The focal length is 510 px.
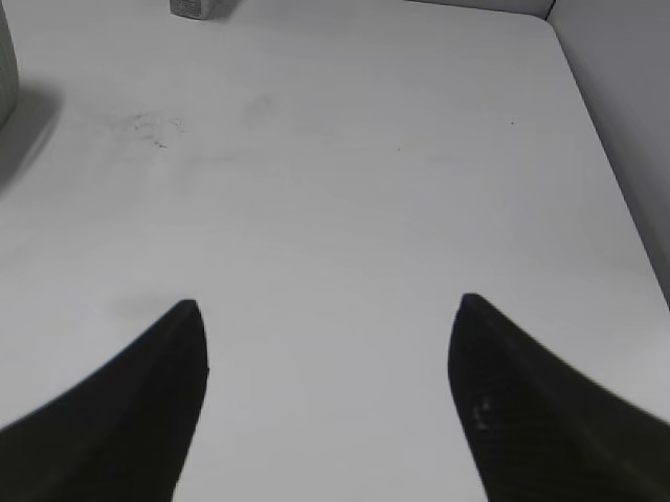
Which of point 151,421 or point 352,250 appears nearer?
point 151,421

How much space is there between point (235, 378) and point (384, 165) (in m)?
0.230

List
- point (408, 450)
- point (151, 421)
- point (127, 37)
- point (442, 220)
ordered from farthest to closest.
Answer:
1. point (127, 37)
2. point (442, 220)
3. point (408, 450)
4. point (151, 421)

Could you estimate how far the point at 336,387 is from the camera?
32.0 cm

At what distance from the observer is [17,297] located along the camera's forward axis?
0.343 m

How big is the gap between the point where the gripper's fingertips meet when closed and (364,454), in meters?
0.203

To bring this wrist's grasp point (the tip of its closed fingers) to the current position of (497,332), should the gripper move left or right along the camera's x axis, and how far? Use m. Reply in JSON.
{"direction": "right", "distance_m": 0.032}

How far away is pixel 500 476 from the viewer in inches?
3.76

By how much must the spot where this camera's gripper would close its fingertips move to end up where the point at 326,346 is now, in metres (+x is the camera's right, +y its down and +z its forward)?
(-0.006, 0.050, 0.216)

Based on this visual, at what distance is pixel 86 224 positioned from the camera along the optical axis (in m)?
0.388

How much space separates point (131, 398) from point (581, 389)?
0.228 feet

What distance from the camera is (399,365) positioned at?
334mm

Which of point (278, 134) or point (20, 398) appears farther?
point (278, 134)

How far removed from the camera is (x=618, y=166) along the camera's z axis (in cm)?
52.5

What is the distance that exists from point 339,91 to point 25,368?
363 millimetres

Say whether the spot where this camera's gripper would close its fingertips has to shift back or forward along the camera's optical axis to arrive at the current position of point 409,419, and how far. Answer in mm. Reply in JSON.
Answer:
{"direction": "forward", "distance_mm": 190}

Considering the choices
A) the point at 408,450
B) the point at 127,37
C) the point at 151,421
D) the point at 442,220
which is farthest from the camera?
the point at 127,37

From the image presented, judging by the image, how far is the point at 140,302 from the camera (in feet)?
1.140

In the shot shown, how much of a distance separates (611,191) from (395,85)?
0.231m

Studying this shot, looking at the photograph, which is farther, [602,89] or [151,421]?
[602,89]

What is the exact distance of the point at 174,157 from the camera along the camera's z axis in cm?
44.3

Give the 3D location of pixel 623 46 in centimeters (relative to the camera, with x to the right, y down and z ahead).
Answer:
(29.8, -19.4, 54.0)

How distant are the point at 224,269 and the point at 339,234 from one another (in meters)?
0.091

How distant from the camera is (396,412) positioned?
313mm

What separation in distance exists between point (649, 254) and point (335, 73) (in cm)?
34.6

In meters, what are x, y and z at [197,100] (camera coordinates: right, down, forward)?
(-0.135, -0.126, 0.496)

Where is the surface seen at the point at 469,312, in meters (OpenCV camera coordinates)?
(0.028, 0.017, 0.110)
